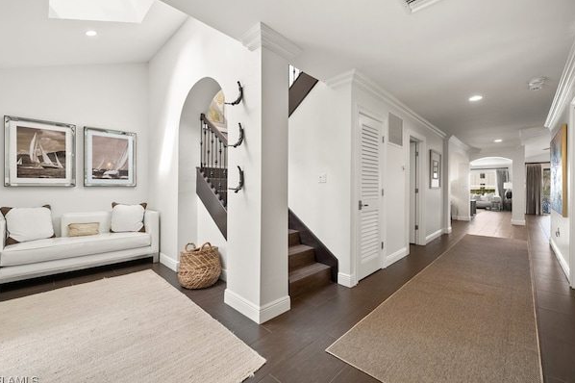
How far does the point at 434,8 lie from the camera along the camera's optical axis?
1804mm

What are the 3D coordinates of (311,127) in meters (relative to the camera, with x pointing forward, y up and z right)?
(3.27, 0.82, 0.30)

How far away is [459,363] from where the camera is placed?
167 centimetres

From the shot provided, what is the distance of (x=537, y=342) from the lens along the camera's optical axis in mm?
1947

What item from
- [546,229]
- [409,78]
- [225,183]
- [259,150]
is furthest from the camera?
[546,229]

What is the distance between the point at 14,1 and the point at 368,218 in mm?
4256

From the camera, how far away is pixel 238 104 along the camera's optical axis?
7.59 ft

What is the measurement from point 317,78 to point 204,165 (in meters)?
2.07

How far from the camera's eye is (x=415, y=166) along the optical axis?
5.09 metres

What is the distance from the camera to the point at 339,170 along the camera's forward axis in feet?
9.79

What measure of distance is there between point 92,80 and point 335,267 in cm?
448

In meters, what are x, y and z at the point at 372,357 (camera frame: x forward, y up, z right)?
(1.71, -1.08, 0.55)

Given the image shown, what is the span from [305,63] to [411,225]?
13.2ft

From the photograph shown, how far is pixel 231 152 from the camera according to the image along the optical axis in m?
2.40

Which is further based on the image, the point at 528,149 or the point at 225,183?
the point at 528,149

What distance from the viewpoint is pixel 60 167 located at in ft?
11.6

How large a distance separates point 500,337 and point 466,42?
7.87 ft

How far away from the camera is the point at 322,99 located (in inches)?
124

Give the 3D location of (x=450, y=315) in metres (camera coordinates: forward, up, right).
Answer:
(2.30, -1.08, 1.42)

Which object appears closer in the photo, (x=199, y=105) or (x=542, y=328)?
(x=542, y=328)

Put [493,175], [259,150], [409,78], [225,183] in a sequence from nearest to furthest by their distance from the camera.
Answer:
[259,150], [409,78], [225,183], [493,175]

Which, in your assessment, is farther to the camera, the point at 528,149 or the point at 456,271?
the point at 528,149

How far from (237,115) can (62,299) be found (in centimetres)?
247
